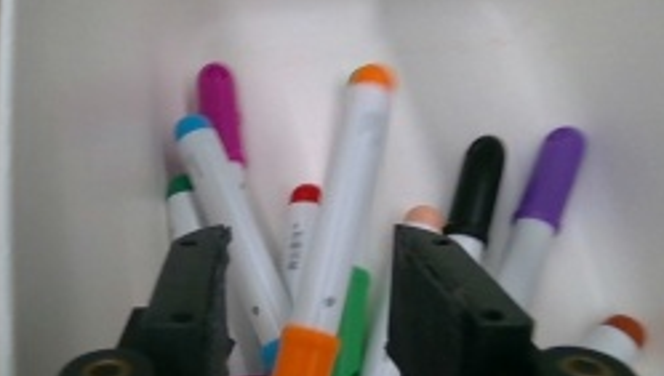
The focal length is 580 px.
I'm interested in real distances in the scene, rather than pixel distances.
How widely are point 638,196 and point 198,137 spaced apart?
0.530 feet

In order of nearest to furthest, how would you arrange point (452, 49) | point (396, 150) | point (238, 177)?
point (238, 177) → point (396, 150) → point (452, 49)

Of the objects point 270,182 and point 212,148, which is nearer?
point 212,148

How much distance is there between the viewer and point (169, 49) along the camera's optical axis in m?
0.232

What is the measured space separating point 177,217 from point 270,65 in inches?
3.42

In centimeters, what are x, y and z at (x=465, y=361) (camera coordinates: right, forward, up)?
(1.6, 7.3, -2.2)

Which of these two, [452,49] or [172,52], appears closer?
[172,52]

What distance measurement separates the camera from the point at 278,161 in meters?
0.237

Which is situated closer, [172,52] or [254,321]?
[254,321]

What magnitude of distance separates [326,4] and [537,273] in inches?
5.57

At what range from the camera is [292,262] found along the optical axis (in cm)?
20.6

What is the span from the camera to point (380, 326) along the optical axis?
0.669 ft

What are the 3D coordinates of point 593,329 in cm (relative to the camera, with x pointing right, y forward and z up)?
(9.5, 22.2, -5.2)

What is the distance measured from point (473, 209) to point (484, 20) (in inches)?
3.90

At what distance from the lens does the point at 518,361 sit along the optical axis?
0.239 feet

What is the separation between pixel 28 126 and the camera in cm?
8.4

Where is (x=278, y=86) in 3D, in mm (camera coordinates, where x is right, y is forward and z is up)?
(-23, 250, 43)

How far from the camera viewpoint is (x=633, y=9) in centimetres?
22.0

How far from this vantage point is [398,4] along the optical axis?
26.7 cm

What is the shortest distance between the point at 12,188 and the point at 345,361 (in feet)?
0.461

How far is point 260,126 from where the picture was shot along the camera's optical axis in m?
0.242

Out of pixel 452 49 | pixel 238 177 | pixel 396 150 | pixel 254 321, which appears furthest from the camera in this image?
pixel 452 49

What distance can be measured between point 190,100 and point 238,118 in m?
0.024
